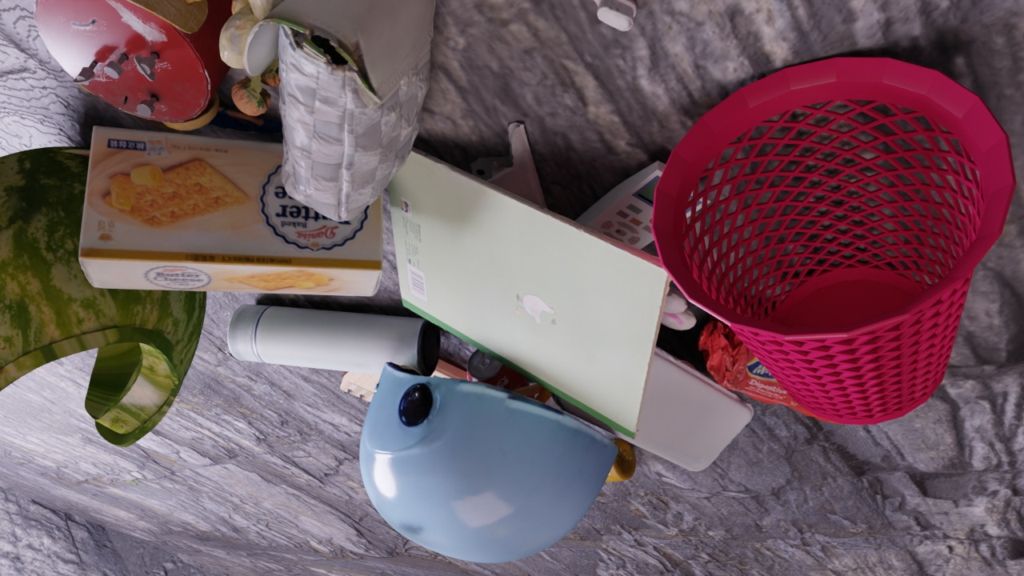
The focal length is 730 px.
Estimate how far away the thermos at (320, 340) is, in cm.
80.9
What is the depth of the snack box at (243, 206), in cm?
55.6
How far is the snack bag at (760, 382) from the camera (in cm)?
66.2
